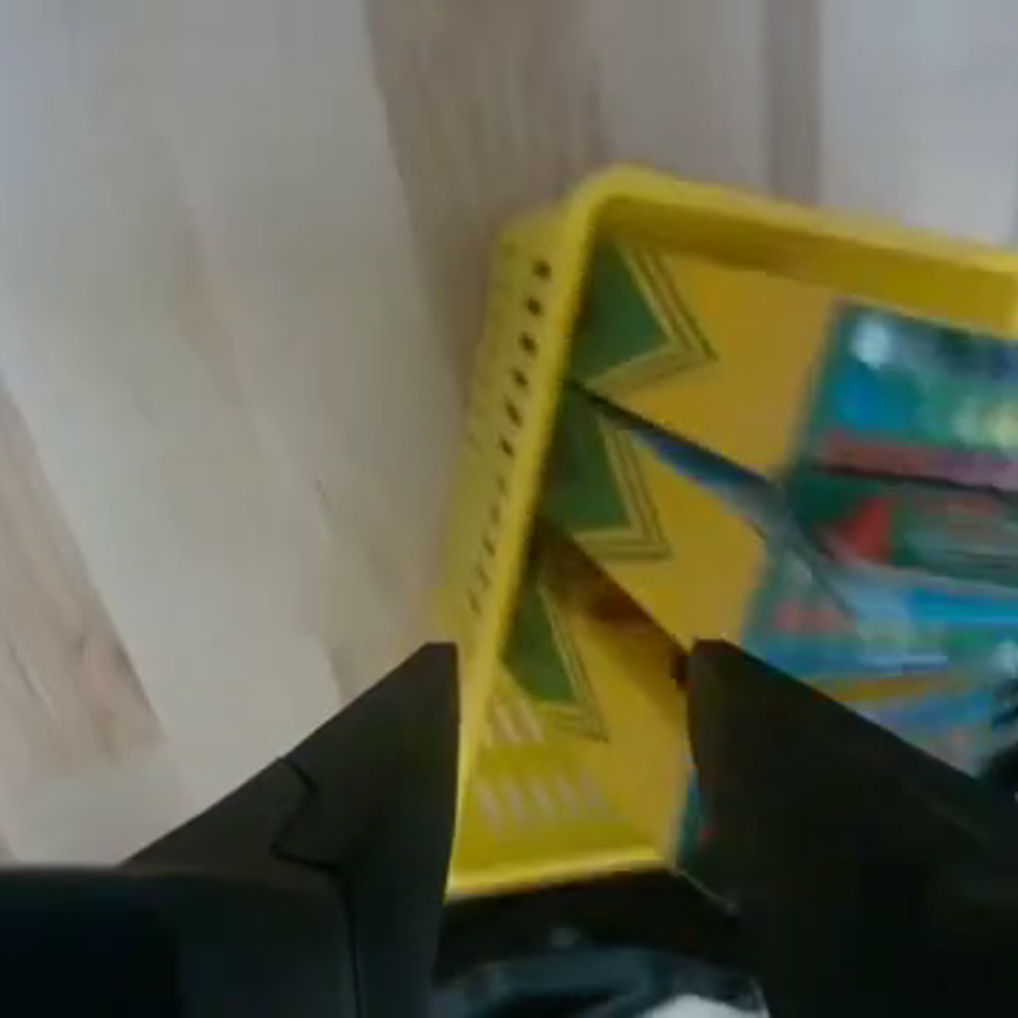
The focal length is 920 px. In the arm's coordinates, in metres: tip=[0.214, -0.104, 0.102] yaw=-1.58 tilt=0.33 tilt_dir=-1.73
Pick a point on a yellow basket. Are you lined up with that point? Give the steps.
Yellow basket: pixel (524, 482)
Where the gripper would land: (381, 415)
Offset right in the picture ≈ 0.013 m
Offset up in the picture ≈ 0.003 m
Picture right, in the arm's axes = (cos(yaw), sin(yaw)) = (cos(-1.58), sin(-1.58)) = (-0.009, -1.000)
Picture up, in the arm's axes = (-sin(yaw), cos(yaw)) = (1.000, -0.009)
Move = offset right × picture right + offset up × picture up = 0.013 × (-0.009, -1.000) + 0.003 × (1.000, -0.009) = (0.003, -0.013) m
Goal = tip + move = (0.214, -0.104) + (0.003, -0.013) = (0.217, -0.117) m
Length of the move = √(0.003² + (-0.013)²) = 0.013 m
Lined up (within 0.02 m)? 0.013 < 0.02, so yes
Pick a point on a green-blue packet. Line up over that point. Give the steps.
Green-blue packet: pixel (962, 470)
Where the gripper would land: (381, 415)
Offset right in the picture ≈ 0.071 m
Offset up in the picture ≈ 0.012 m (measured in the arm's xy plane; from this camera angle, the point appears below the landing spot)
Picture right, in the arm's axes = (cos(yaw), sin(yaw)) = (cos(-1.58), sin(-1.58)) = (-0.009, -1.000)
Picture up, in the arm's axes = (-sin(yaw), cos(yaw)) = (1.000, -0.009)
Move = offset right × picture right + offset up × picture up = 0.071 × (-0.009, -1.000) + 0.012 × (1.000, -0.009) = (0.011, -0.071) m
Goal = tip + move = (0.214, -0.104) + (0.011, -0.071) = (0.225, -0.175) m
Length of the move = √(0.011² + (-0.071)²) = 0.072 m
Lined up before the move (within 0.02 m)? 0.072 ≥ 0.02, so no
